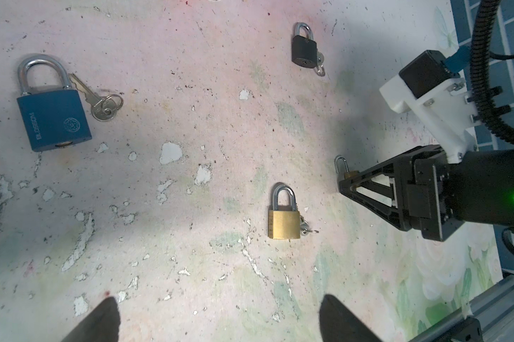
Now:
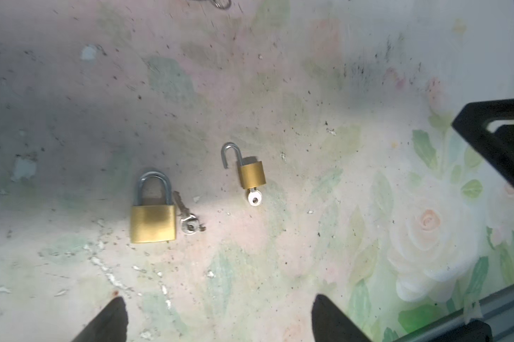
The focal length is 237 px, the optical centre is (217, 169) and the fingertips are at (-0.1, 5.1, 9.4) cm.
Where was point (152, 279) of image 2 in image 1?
[280, 271]
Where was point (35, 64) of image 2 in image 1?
[212, 98]
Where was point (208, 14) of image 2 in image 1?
[311, 78]
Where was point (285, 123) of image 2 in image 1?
[355, 159]
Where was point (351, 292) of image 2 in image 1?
[397, 290]
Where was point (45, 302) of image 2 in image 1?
[212, 285]
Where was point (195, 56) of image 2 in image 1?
[304, 105]
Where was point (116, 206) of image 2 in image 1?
[258, 210]
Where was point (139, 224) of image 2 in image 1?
[276, 224]
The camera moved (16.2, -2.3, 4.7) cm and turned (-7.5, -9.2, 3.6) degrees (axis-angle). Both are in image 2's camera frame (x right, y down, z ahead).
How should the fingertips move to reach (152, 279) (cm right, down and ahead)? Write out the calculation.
Match in image 1: (280, 271)
Lens distortion: small
With the camera's turn undone = (280, 271) rotated by (7.5, 9.2, -3.6) degrees = (324, 235)
Disparity in x = 324 - 152 = 172 px
Pixels from centre = 324 - 217 = 107 px
Depth = (focal length * move right - pixels from centre * move ahead) / disparity = (237 * 16.2 - 107 * 4.7) / 172 = (3839.4 - 502.9) / 172 = 3336.5 / 172 = 19.4 cm
Right of the camera: about -5.2 cm
Down from the camera: about 8.4 cm
From the fingertips = (right, down, depth) - fingertips = (-5.2, 8.4, 19.4) - (-0.1, 5.1, 9.4) = (-5.1, 3.3, 10.0) cm
Between the fingers? no
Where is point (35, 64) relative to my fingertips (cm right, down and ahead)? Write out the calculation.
Match in image 1: (212, 98)
Lens distortion: small
With the camera's turn undone = (212, 98) rotated by (7.5, 9.2, -3.6) degrees = (245, 61)
Disparity in x = 245 - 35 = 210 px
Pixels from centre = 245 - 217 = 28 px
Depth = (focal length * move right - pixels from centre * move ahead) / disparity = (237 * 16.2 - 28 * 4.7) / 210 = (3839.4 - 131.6) / 210 = 3707.8 / 210 = 17.7 cm
Right of the camera: about -13.6 cm
Down from the camera: about -7.4 cm
From the fingertips = (right, down, depth) - fingertips = (-13.6, -7.4, 17.7) - (-0.1, 5.1, 9.4) = (-13.5, -12.5, 8.3) cm
Between the fingers? no
